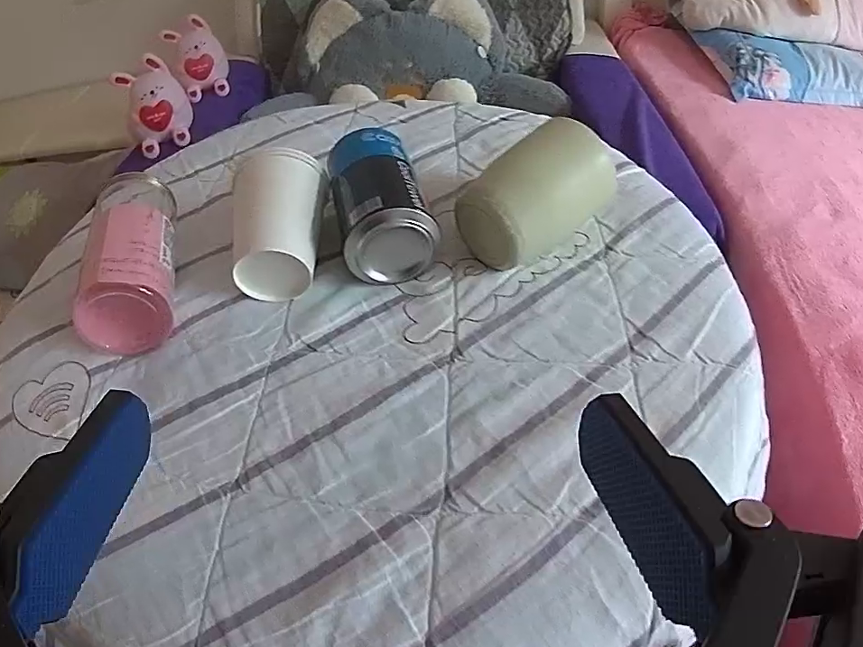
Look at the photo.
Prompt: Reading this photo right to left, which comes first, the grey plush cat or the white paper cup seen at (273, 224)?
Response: the grey plush cat

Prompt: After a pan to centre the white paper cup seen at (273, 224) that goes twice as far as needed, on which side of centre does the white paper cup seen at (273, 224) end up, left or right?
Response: right

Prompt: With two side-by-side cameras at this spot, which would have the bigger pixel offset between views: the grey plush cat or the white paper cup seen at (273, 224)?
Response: the white paper cup

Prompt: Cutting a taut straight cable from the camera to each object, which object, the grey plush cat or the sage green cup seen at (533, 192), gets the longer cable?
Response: the grey plush cat

